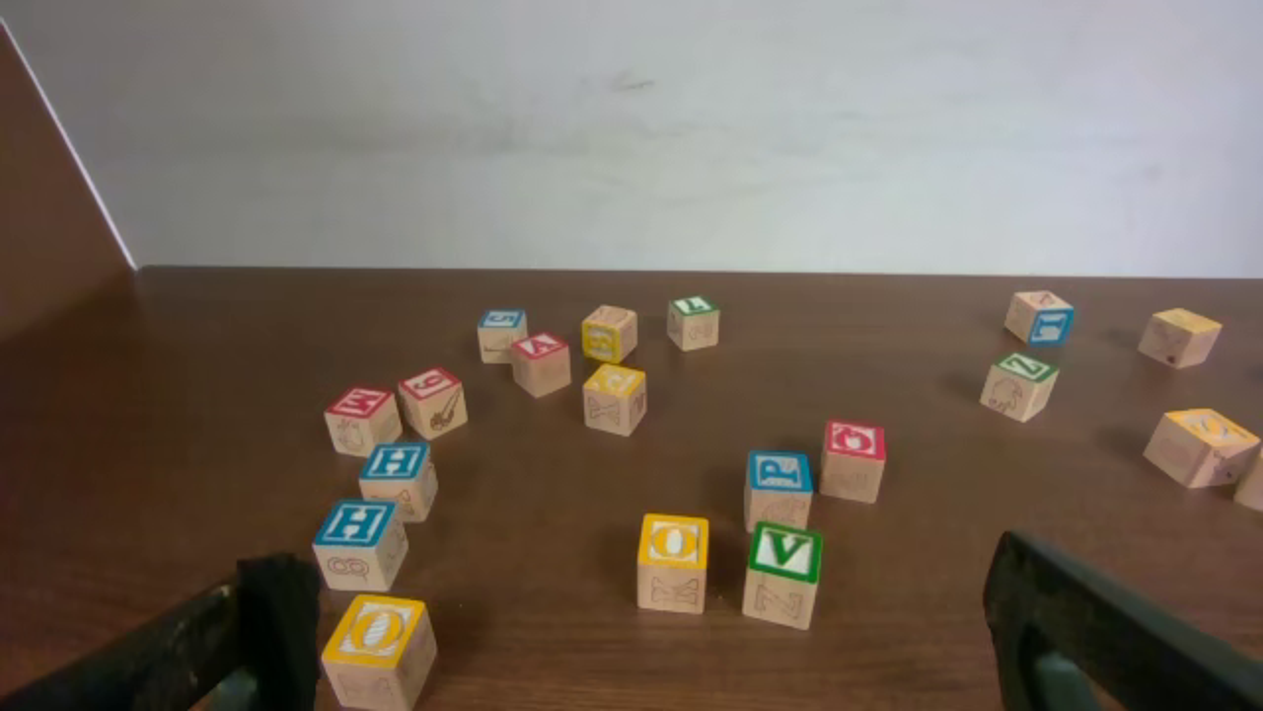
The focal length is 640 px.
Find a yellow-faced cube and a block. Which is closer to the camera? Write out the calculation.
Yellow-faced cube: at (1198, 451), depth ≈ 34.4 cm
Block: at (673, 536), depth ≈ 29.0 cm
Depths: 29.0 < 34.4
Answer: block
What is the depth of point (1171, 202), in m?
0.563
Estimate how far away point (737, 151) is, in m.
0.566
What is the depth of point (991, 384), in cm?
42.0
